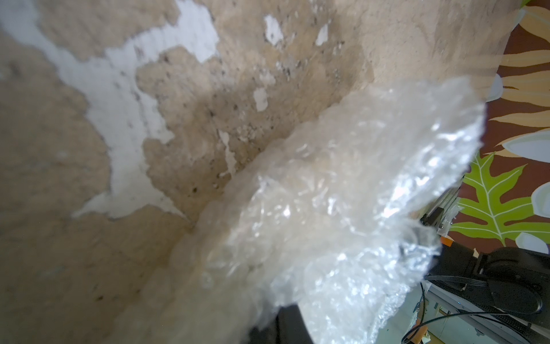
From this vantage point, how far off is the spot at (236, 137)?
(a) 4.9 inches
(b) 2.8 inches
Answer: b
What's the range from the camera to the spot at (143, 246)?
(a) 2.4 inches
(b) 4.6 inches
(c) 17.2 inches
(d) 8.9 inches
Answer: a
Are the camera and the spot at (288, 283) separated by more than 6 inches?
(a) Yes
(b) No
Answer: b
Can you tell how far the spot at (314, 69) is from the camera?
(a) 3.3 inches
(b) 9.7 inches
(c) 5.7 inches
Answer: a
